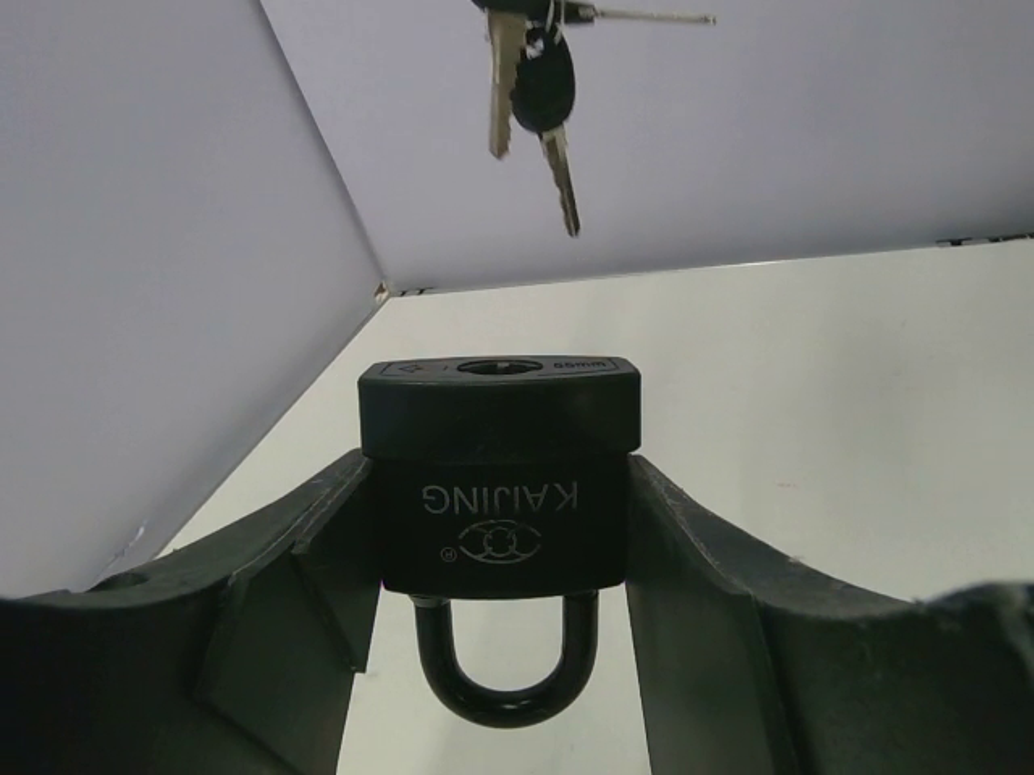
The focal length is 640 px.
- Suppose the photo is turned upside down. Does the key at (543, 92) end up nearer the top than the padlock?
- No.
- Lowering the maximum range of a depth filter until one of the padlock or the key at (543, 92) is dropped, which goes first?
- The key.
